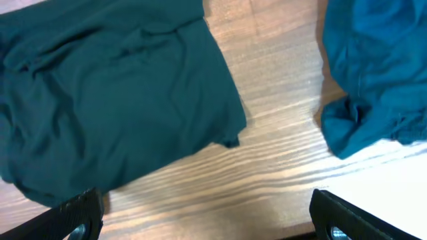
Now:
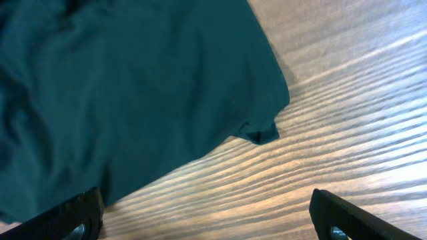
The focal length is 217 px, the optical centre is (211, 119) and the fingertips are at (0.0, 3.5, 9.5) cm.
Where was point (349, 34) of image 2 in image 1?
[279, 95]
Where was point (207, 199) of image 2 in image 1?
[192, 183]
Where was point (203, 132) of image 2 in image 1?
[195, 139]
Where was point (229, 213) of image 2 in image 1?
[205, 192]
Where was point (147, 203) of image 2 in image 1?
[149, 185]
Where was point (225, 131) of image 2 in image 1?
[210, 138]
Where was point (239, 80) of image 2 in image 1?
[220, 111]
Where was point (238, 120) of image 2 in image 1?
[218, 133]
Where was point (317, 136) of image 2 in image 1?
[260, 146]
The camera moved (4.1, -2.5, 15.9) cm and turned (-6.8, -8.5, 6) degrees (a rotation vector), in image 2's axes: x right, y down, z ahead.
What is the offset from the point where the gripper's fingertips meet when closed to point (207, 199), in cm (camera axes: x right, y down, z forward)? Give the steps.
Match in image 1: (192, 183)
Lens distortion: small
Corrected for the turn = (192, 183) rotated by (6.8, 8.5, -6) degrees = (230, 156)
Parallax in y = 156 − 199 = -43 px
Pixels from centre = 156 − 119 = 37 px
Depth = (focal length × move down − pixels from centre × move ahead) / parallax = (217 × (-2.5) − 37 × 15.9) / (-43) = (-542.5 − 588.3) / (-43) = -1130.8 / (-43) = 26.3 cm
Right of the camera = (x − centre x) × depth / focal length = (207 − 211) × 26.3 / 217 = -0.5 cm
Down from the camera = (y − centre y) × depth / focal length = (199 − 119) × 26.3 / 217 = 9.7 cm
From the fingertips = (right, down, depth) − fingertips = (-0.5, 9.7, 26.3) − (0.0, 3.5, 9.5) = (-0.5, 6.2, 16.8) cm
Between the fingers? no
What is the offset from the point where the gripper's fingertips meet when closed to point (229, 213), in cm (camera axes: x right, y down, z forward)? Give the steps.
Match in image 1: (205, 192)
Lens distortion: small
Corrected for the turn = (205, 192) rotated by (6.8, 8.5, -6) degrees = (243, 163)
Parallax in y = 163 − 213 = -50 px
Pixels from centre = 163 − 119 = 44 px
Depth = (focal length × move down − pixels from centre × move ahead) / parallax = (217 × (-2.5) − 44 × 15.9) / (-50) = (-542.5 − 699.6) / (-50) = -1242.1 / (-50) = 24.8 cm
Right of the camera = (x − centre x) × depth / focal length = (229 − 211) × 24.8 / 217 = 2.1 cm
Down from the camera = (y − centre y) × depth / focal length = (213 − 119) × 24.8 / 217 = 10.7 cm
From the fingertips = (right, down, depth) − fingertips = (2.1, 10.7, 24.8) − (0.0, 3.5, 9.5) = (2.1, 7.2, 15.3) cm
Between the fingers? no
